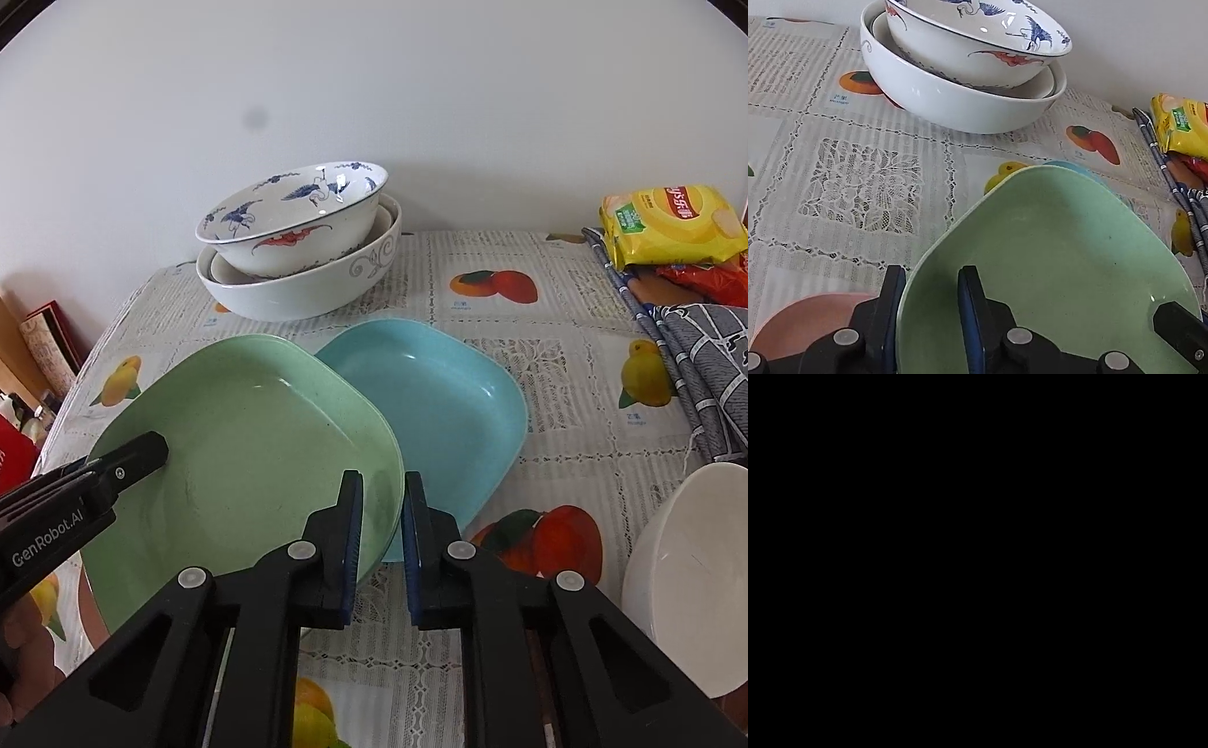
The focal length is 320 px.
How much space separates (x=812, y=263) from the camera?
167 millimetres

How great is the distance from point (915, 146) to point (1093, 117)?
0.888 feet

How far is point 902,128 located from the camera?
0.866ft

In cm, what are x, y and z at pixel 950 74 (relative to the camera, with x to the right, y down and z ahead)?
(-2.0, -8.7, 23.7)

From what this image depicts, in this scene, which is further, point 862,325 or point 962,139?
point 962,139

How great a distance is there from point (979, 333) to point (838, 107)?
23.3 centimetres

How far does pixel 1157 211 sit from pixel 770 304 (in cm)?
38.0

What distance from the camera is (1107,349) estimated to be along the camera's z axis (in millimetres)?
139

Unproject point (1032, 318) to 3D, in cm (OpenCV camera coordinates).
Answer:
(2.6, 6.0, 14.0)

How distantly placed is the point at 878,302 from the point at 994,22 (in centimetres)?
32.8

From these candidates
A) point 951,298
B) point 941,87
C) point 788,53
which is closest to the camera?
point 951,298

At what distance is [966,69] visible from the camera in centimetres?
22.8

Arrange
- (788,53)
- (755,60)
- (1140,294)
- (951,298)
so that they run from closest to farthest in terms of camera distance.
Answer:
(951,298), (1140,294), (755,60), (788,53)

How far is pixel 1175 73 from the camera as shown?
46.1 cm

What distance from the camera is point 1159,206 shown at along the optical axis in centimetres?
34.4

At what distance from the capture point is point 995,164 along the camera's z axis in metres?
0.27

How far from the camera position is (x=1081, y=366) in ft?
0.24

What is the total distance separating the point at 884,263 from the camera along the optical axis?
187mm

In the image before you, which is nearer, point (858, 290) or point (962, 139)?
point (858, 290)

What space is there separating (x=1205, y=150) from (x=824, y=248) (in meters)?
0.50

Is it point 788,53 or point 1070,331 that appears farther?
point 788,53

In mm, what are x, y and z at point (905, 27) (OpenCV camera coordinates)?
(-51, -119, 216)

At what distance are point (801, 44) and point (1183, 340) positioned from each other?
410 mm
